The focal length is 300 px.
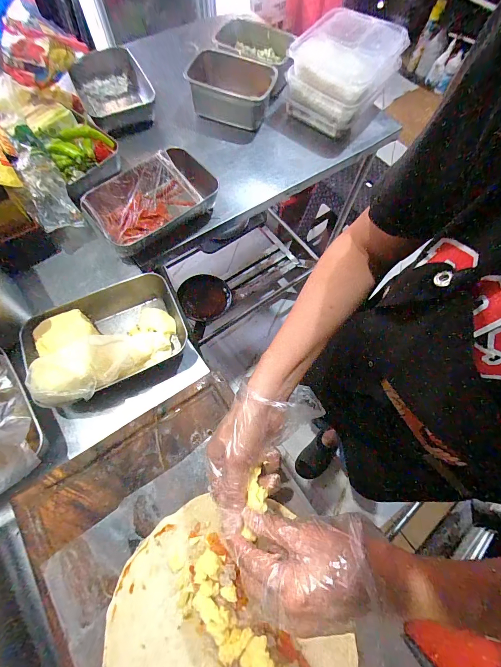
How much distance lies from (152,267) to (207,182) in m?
0.198

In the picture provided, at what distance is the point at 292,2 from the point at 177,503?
2824 mm

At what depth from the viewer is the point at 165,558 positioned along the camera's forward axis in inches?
13.57

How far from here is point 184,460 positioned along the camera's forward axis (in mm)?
383

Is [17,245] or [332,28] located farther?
[332,28]

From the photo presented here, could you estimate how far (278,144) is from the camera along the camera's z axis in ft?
2.235

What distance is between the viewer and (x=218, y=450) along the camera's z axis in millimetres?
296

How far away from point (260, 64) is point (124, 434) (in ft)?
2.713

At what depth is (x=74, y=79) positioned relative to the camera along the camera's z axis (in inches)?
28.02

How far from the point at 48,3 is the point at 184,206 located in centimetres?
195.3

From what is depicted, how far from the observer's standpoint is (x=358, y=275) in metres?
0.337

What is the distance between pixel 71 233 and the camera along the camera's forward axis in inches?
21.17

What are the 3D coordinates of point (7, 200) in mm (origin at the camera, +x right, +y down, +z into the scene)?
(-382, -209, 466)

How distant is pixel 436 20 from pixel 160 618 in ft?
9.812

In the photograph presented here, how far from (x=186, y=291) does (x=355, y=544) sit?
1032 mm

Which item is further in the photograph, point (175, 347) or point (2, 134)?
point (2, 134)

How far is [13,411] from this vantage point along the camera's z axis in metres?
0.408

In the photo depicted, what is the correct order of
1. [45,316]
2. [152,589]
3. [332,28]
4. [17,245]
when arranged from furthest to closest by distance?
[332,28]
[17,245]
[45,316]
[152,589]

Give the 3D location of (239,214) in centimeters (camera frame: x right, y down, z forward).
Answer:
(-2.3, -24.4, 60.5)

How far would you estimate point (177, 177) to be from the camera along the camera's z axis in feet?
1.838

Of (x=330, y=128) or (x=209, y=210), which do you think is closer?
(x=209, y=210)

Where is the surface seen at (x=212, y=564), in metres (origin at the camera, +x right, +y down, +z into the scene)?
(-0.041, 0.245, 0.313)

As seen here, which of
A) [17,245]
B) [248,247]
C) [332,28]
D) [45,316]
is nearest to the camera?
[45,316]
